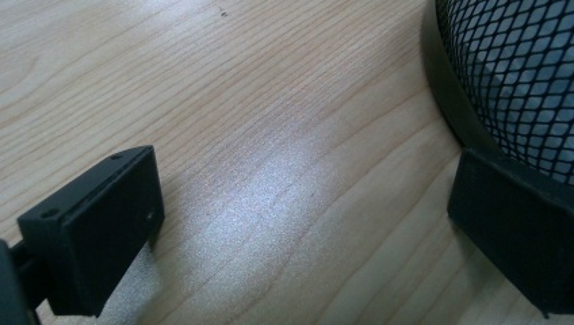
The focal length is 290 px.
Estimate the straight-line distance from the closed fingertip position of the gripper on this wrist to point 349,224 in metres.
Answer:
0.028

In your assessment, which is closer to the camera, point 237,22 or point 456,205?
point 456,205

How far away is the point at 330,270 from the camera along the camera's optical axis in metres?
0.111

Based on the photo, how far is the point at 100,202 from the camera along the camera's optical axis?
0.212 ft

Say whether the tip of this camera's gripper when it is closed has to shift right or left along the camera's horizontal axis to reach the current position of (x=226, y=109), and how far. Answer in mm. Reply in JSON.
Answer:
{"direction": "left", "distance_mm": 38}

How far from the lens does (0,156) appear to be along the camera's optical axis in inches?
4.84

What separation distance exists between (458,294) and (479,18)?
0.360 feet

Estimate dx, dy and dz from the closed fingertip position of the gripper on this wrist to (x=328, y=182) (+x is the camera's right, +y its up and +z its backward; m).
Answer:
(0.007, -0.006, -0.013)

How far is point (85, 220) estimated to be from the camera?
60 mm

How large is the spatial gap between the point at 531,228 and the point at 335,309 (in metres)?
0.067

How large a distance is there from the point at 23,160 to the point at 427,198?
0.559 feet

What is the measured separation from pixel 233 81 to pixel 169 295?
95mm

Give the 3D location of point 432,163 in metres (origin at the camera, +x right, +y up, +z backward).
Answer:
(0.064, 0.000, -0.129)

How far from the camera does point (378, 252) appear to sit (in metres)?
0.114

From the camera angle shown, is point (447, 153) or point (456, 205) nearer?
point (456, 205)

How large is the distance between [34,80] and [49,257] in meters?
0.122

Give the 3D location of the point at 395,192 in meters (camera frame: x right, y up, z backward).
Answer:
(0.046, -0.013, -0.123)

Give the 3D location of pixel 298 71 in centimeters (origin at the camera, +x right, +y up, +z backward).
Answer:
(0.6, 4.5, -14.4)

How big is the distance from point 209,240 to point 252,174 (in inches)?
1.24

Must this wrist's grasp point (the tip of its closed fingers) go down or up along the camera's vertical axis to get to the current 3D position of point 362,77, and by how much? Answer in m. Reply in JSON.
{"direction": "up", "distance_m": 0.044}

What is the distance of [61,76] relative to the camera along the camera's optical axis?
13.8 cm

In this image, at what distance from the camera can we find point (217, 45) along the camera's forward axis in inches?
5.83

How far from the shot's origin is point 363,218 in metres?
0.119

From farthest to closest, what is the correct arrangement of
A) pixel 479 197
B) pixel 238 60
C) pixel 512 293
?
pixel 238 60
pixel 512 293
pixel 479 197

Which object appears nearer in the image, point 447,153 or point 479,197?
point 479,197

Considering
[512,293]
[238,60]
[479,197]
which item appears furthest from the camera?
[238,60]

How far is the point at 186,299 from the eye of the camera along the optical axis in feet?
0.348
